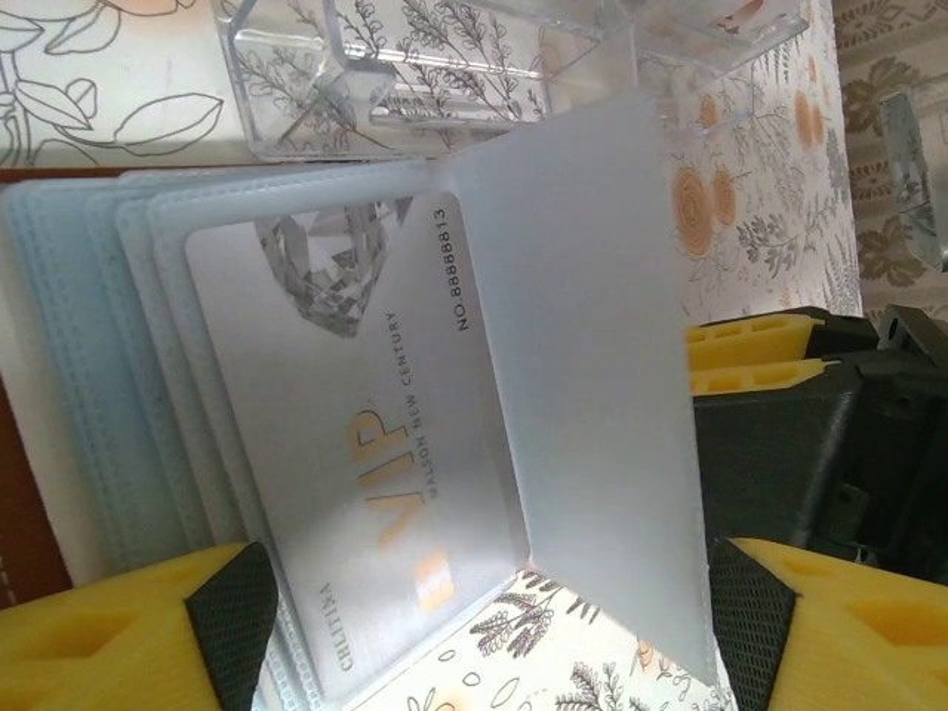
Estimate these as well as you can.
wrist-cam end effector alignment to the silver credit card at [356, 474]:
0.024 metres to the left, 0.006 metres up
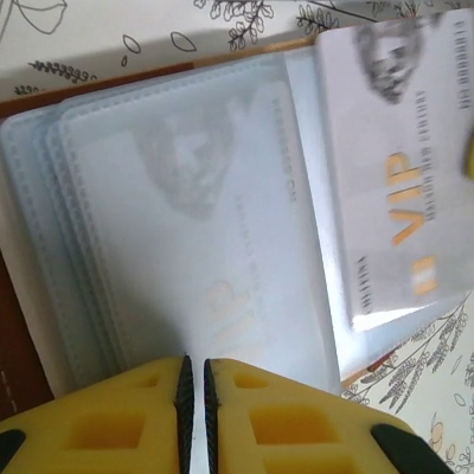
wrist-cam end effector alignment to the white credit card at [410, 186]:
0.062 metres to the right, 0.020 metres up
